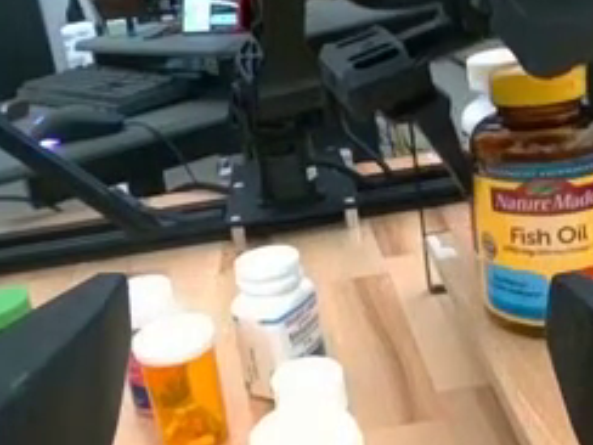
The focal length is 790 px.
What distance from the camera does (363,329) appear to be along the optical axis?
0.546m

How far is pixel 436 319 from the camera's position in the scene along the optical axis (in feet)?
1.776

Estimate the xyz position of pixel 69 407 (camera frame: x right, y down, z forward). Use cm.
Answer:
(-2.4, 1.9, 8.2)

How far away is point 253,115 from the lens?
69.9 centimetres

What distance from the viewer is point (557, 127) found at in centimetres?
37.8

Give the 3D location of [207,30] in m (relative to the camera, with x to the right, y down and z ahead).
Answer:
(-0.135, -0.292, 1.177)

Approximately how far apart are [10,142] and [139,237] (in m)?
0.149

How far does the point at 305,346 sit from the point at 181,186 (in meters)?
0.504

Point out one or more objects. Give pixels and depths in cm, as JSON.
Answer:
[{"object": "amber bottle", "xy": [543, 222], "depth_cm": 38.3}]

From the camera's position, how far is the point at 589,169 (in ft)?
1.229

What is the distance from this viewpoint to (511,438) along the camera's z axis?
16.30 inches

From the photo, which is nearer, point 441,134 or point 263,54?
point 441,134

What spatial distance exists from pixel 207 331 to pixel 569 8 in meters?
0.245

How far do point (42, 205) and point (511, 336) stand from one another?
0.606 m

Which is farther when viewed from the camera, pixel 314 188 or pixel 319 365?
pixel 314 188

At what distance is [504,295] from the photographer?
0.413 metres

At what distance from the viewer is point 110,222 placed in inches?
31.39

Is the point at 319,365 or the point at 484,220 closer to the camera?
the point at 319,365
